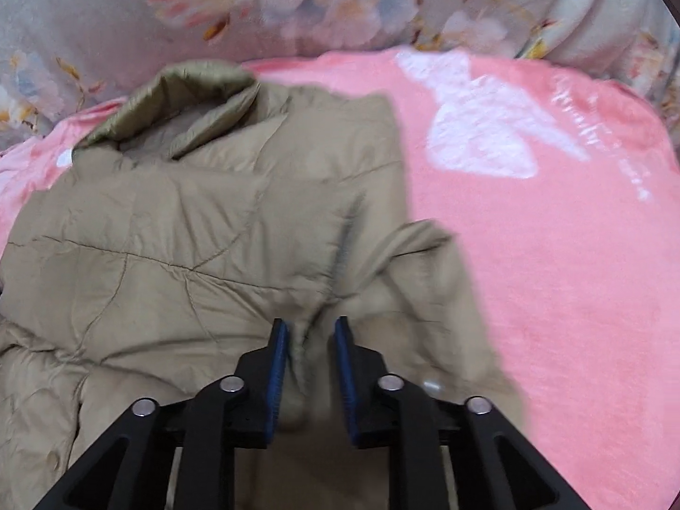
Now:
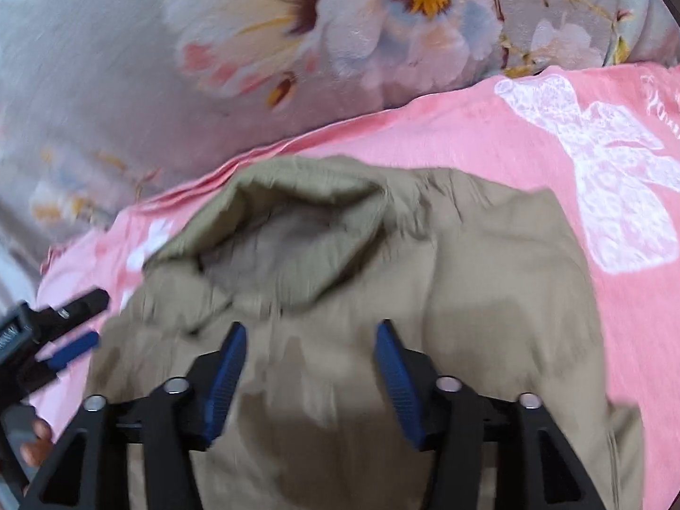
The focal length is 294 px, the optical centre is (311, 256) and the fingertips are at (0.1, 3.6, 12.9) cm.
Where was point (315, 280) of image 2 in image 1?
[194, 134]
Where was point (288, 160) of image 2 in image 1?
[201, 63]
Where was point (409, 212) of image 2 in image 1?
[278, 106]
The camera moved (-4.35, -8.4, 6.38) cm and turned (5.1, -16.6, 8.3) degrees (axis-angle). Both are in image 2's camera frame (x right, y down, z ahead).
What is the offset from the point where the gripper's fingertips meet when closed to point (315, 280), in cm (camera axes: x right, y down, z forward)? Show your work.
Same point in image 1: (194, 134)
Lens distortion: too large to triangulate
Depth ~ 17.7 cm
Right of the camera = (x - centre x) * depth / focal length = (315 - 311) * 17.7 / 294 = 0.2 cm
Down from the camera = (y - centre y) * depth / focal length = (280 - 256) * 17.7 / 294 = 1.4 cm
From the fingertips = (right, down, depth) - fingertips = (0.2, 1.4, 17.7) - (0.1, 3.6, 12.9) = (0.1, -2.2, 4.8) cm
Between the fingers? no
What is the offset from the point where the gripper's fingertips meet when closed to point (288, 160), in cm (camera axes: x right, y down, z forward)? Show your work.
Same point in image 1: (201, 63)
Lens distortion: too large to triangulate
Depth ~ 19.6 cm
Right of the camera ~ -1.6 cm
Down from the camera ~ -6.6 cm
From the fingertips = (right, down, depth) - fingertips = (-1.6, -6.6, 19.6) - (0.1, 3.6, 12.9) = (-1.7, -10.2, 6.7) cm
Between the fingers? no
